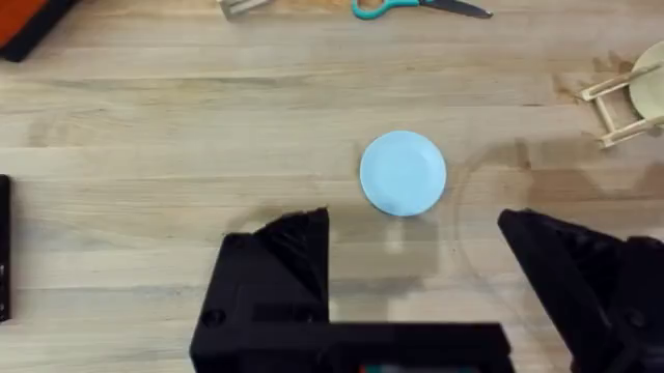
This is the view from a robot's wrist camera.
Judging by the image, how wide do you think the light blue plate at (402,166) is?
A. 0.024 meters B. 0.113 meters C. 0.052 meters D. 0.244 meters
B

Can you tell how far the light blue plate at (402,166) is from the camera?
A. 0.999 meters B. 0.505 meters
B

